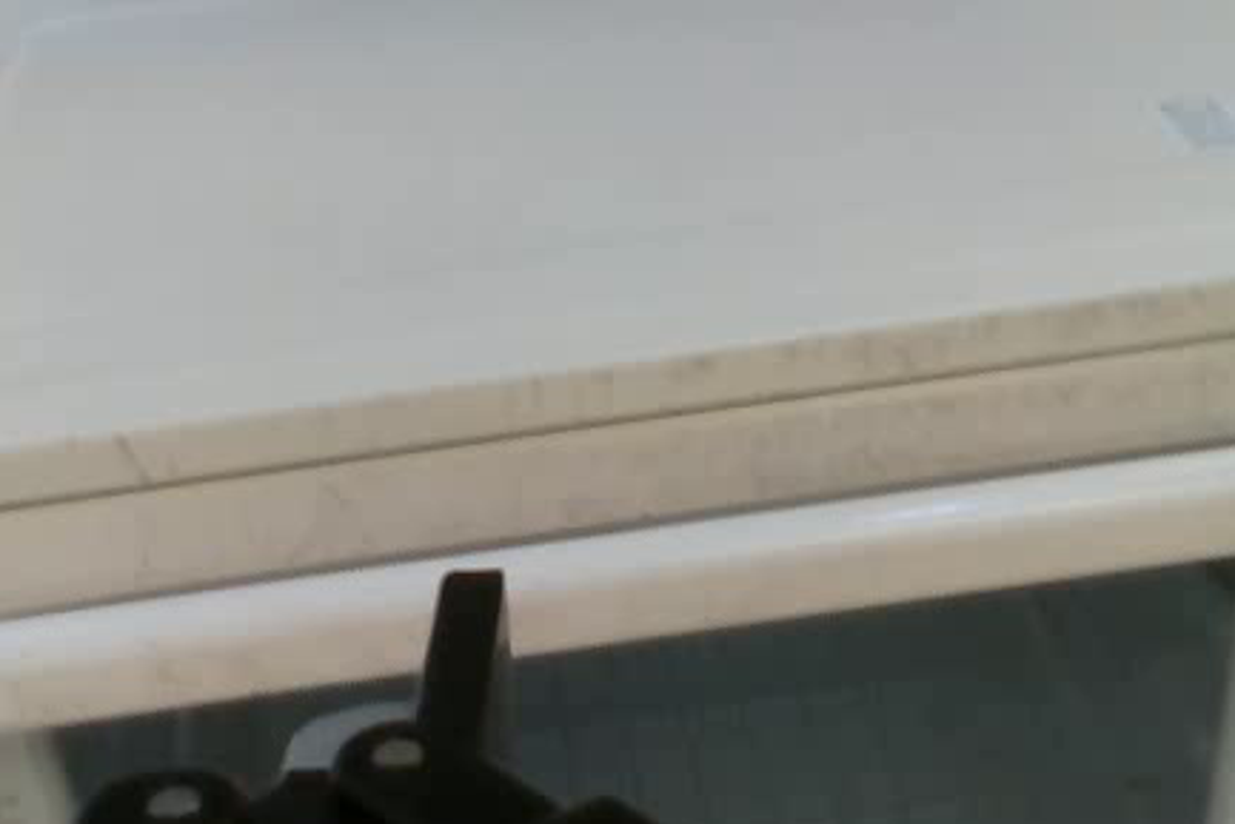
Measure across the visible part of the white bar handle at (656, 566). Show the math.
True span ≈ 2.4 cm
Opposite edges: (651, 528), (667, 635)
Span in pixels = √((667 - 651)² + (635 - 528)²) = 108 px
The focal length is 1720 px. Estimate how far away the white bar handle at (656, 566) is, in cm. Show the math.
Distance from the camera = focal length · true span / span in pixels = 1720 · 2.4 / 108 = 38.2 cm
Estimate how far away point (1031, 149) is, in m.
0.48
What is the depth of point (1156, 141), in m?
0.47
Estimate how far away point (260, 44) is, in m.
0.60
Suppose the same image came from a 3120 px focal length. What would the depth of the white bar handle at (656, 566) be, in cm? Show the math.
Distance from the camera = focal length · true span / span in pixels = 3120 · 2.4 / 108 = 69.3 cm
